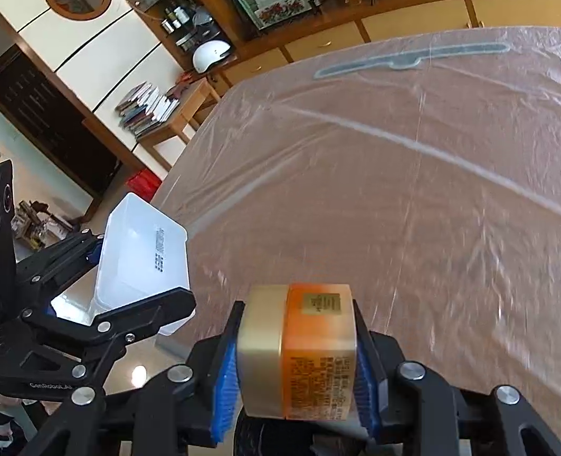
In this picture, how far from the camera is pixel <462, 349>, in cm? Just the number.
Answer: 14.9
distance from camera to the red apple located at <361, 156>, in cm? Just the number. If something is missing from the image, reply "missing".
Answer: missing
